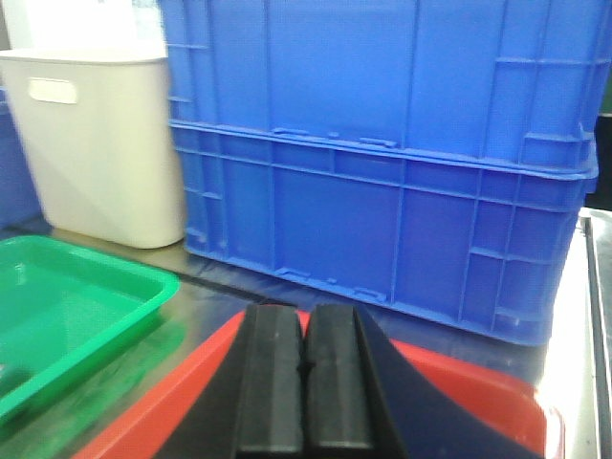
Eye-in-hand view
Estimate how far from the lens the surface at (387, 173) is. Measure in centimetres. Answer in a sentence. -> The scene depth at the surface at (387, 173) is 42.9 centimeters.
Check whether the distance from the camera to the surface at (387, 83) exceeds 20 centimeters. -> yes
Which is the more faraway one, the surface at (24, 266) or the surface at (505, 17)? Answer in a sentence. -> Of the surface at (24, 266) and the surface at (505, 17), the more remote from the camera is the surface at (24, 266).
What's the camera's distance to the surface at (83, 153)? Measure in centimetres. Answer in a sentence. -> The estimated depth of the surface at (83, 153) from the camera is 56.4 centimeters.
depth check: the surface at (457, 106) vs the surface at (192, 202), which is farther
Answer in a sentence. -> Between the surface at (457, 106) and the surface at (192, 202), the more distant from the lens is the surface at (192, 202).
